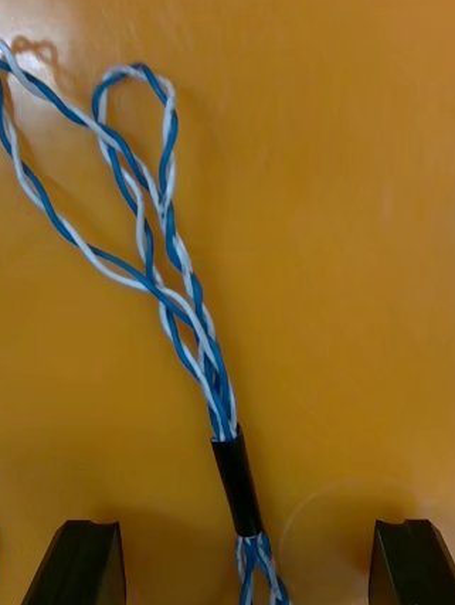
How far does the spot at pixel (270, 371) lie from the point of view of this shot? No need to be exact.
100mm
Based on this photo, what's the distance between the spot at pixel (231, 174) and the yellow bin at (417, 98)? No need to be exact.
33mm
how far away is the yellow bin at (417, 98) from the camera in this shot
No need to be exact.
88mm
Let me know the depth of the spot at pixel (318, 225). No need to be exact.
93mm
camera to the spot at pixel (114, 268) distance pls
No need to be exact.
96mm
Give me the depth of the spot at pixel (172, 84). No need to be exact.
89mm
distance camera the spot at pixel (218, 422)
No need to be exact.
98mm
